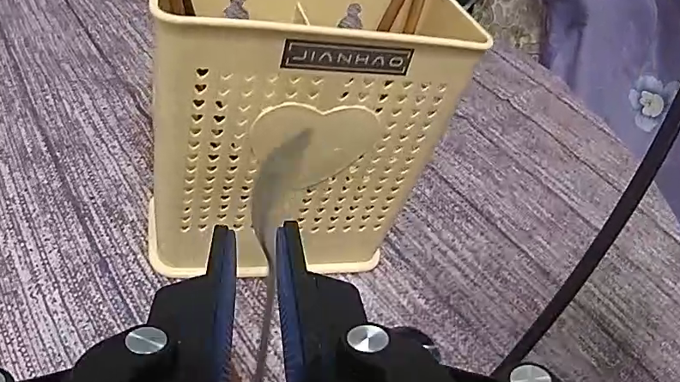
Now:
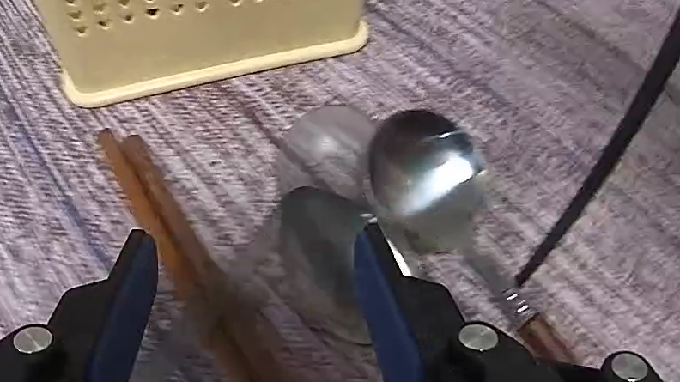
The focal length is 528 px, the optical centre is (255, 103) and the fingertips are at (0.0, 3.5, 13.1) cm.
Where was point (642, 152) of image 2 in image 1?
[564, 369]
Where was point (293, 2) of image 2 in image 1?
[335, 235]
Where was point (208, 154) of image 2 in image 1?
[255, 333]
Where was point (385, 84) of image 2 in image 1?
[385, 300]
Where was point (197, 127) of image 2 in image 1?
[249, 309]
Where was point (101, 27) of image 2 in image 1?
[198, 228]
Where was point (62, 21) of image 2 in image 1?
[173, 220]
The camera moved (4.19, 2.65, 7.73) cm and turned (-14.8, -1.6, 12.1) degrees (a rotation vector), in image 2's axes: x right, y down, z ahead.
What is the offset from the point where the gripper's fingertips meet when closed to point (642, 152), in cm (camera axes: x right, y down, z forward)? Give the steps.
Same point in image 1: (564, 369)
Lens distortion: too large to triangulate
Depth by eye ~ 18.3 cm
Right of the camera ~ 16.8 cm
Down from the camera ~ 2.1 cm
Offset = (right, down, depth) - fingertips = (16.8, 2.1, 18.3) - (0.0, 3.5, 13.1) = (16.8, -1.4, 5.2) cm
If I closed now, would that point be between the fingertips? no
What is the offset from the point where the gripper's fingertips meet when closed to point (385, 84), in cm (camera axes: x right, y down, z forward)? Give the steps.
Same point in image 1: (385, 300)
Lens distortion: too large to triangulate
Depth by eye ~ 21.2 cm
Right of the camera = (x - centre x) * depth / focal length = (385 - 255) * 21.2 / 528 = 5.2 cm
Down from the camera = (y - centre y) * depth / focal length = (84 - 103) * 21.2 / 528 = -0.8 cm
Offset = (right, down, depth) - fingertips = (5.2, -0.8, 21.2) - (0.0, 3.5, 13.1) = (5.2, -4.3, 8.1) cm
If I closed now, would that point be between the fingertips? no
